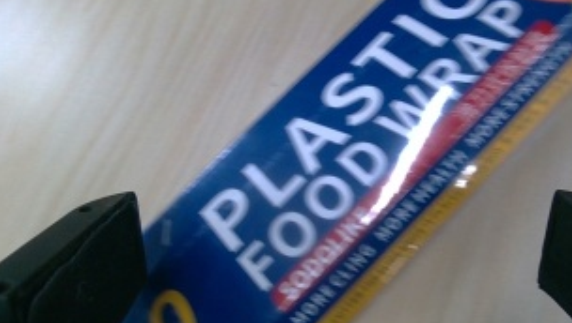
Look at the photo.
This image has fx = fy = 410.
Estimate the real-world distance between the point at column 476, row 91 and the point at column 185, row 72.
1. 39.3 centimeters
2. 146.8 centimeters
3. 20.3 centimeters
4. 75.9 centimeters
3
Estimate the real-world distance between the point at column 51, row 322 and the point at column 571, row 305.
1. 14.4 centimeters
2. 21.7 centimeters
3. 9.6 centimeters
3
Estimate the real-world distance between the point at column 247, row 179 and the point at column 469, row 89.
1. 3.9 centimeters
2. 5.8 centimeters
2
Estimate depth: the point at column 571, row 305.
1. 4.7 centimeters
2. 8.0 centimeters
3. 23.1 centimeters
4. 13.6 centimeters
2
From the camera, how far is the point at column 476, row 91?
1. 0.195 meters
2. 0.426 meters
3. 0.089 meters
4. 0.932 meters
3
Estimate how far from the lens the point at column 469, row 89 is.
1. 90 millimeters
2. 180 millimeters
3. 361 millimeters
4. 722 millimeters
1
